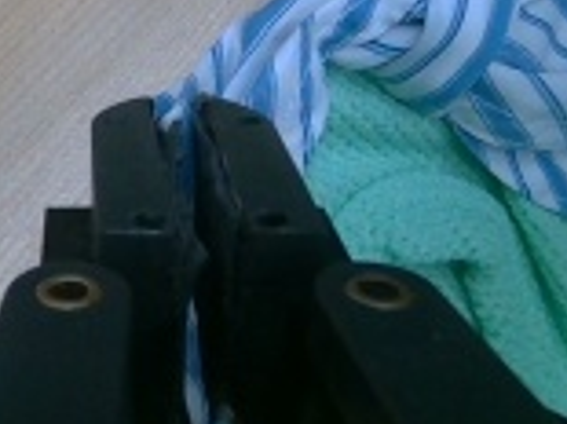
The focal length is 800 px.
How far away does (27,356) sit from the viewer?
63mm

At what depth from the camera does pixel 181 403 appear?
0.281 feet

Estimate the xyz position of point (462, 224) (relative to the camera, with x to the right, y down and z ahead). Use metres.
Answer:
(0.031, 0.002, 0.156)

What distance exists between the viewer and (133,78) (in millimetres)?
168

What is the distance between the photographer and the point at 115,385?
0.201ft

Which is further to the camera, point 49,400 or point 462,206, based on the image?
point 462,206

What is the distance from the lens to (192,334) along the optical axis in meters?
0.090

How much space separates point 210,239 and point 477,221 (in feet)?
0.272

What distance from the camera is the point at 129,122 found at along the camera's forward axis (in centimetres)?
9.8

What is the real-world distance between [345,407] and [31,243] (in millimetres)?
102

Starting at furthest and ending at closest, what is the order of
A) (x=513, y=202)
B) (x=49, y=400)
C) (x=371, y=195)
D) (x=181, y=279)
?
(x=513, y=202) → (x=371, y=195) → (x=181, y=279) → (x=49, y=400)

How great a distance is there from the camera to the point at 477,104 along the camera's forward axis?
15.3 centimetres

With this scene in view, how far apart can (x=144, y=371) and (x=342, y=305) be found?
0.074 ft

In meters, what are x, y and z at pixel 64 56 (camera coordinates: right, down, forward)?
(-0.047, -0.034, 0.166)

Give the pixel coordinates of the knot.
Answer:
(429, 20)

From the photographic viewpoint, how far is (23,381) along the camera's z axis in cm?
6.0

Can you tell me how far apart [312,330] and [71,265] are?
0.023 meters

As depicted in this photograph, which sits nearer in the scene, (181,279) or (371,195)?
(181,279)
